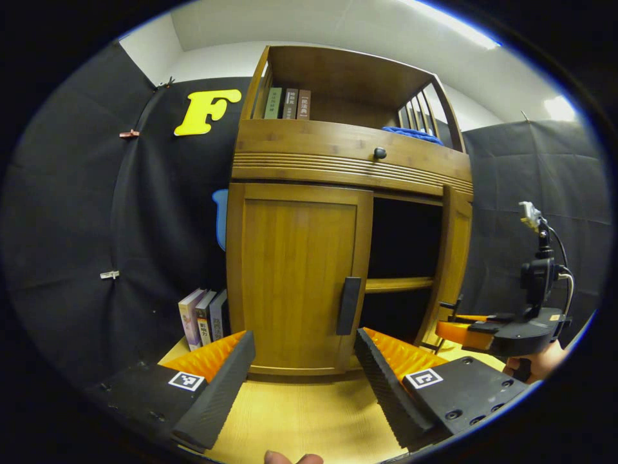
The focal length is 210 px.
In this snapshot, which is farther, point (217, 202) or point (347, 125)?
point (217, 202)

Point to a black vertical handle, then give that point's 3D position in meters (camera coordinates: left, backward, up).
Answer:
(349,305), at (-0.080, -0.376, -0.164)

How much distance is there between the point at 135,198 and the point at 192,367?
3.136ft

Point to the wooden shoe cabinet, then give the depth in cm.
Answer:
(304, 167), 38.1 cm

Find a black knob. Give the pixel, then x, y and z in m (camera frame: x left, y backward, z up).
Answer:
[379, 154], at (-0.143, -0.372, 0.178)

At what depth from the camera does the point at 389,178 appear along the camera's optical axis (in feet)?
1.29

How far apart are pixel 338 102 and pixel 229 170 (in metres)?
0.60

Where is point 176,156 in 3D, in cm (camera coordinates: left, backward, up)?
(57.8, -71.1, 37.9)

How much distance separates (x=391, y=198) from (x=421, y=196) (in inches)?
2.96

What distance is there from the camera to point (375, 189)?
0.40 metres

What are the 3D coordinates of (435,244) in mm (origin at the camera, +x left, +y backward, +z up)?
(-391, -549, -42)

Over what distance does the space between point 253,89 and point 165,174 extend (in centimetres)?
59.5

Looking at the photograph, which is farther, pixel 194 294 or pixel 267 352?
pixel 194 294

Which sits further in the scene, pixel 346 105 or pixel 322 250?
pixel 346 105

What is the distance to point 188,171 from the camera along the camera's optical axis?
28.94 inches

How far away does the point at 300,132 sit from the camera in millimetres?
379

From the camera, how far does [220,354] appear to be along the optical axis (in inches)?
3.95

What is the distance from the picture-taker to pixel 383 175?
0.39 meters

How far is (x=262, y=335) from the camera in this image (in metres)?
0.41

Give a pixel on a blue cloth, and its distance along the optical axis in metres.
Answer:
(413, 134), 0.468 metres

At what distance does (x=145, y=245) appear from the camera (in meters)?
0.71
